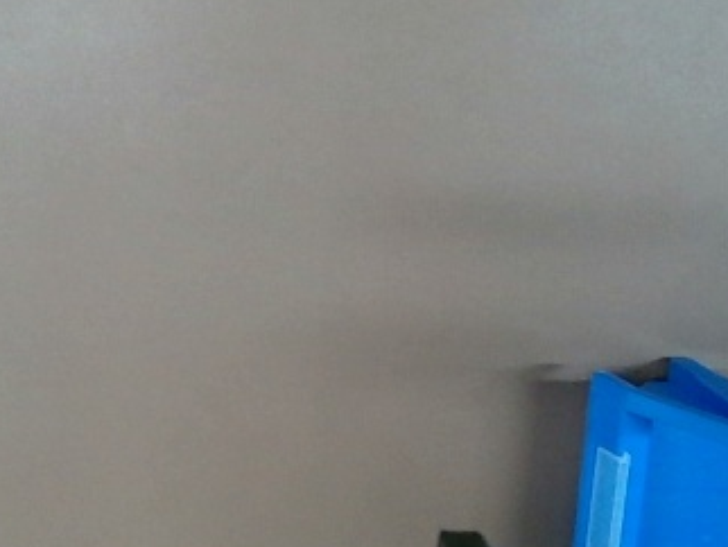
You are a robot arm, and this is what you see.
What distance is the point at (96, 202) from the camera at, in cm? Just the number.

60.1

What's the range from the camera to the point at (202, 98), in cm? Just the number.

59.6

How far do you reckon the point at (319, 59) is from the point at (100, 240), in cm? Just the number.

20.0

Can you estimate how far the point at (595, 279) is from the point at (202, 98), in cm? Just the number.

30.9

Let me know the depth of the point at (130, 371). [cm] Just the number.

63.0

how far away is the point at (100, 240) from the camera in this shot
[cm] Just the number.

60.7

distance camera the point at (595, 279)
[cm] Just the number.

65.8

